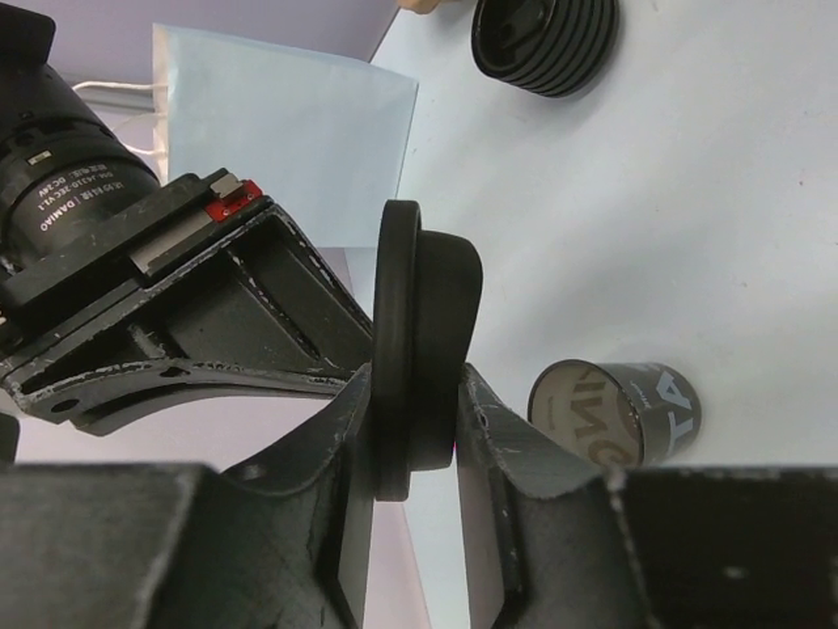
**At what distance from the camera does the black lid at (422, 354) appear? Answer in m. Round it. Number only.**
0.13

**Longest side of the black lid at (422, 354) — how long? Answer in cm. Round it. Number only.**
7

